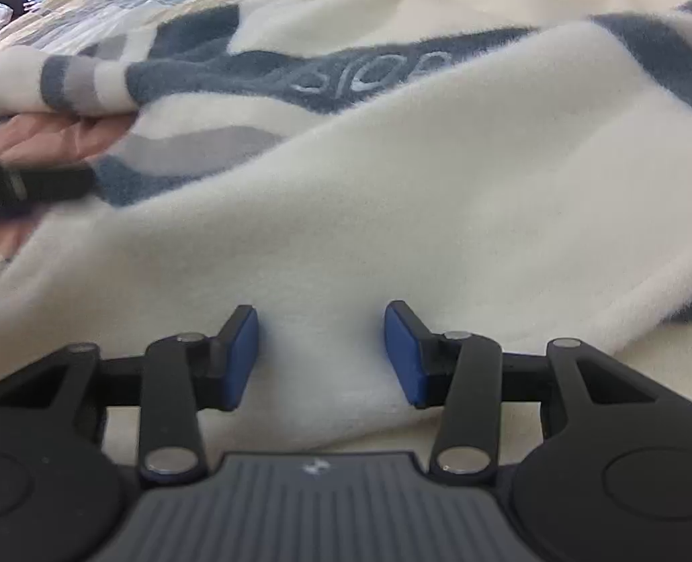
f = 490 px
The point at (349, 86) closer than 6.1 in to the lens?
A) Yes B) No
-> B) No
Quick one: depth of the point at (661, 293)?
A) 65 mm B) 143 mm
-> B) 143 mm
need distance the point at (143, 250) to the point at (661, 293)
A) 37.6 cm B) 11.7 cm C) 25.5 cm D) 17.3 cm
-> D) 17.3 cm
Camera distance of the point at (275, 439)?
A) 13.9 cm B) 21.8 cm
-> A) 13.9 cm
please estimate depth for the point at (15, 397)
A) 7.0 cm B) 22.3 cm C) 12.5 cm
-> A) 7.0 cm
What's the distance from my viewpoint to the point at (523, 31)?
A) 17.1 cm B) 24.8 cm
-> B) 24.8 cm
